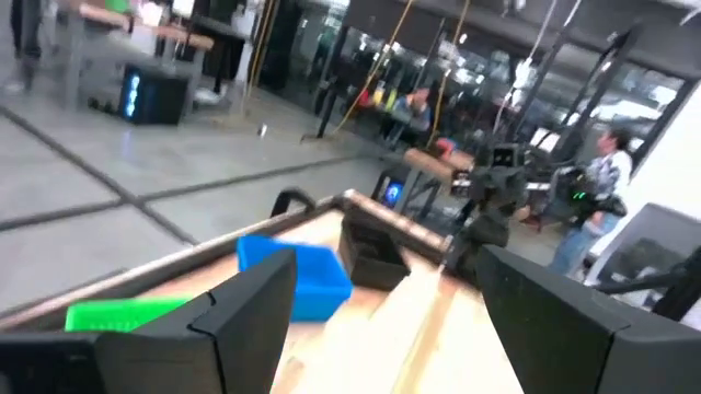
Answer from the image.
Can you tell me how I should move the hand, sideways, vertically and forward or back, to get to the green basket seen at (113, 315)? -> 250 mm left; 171 mm down; 191 mm forward.
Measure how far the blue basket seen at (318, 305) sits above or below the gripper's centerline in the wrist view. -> 254 mm down.
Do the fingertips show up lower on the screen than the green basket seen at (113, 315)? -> No.
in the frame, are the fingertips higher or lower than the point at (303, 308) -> Higher.
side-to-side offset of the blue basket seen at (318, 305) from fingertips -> 62 mm left.
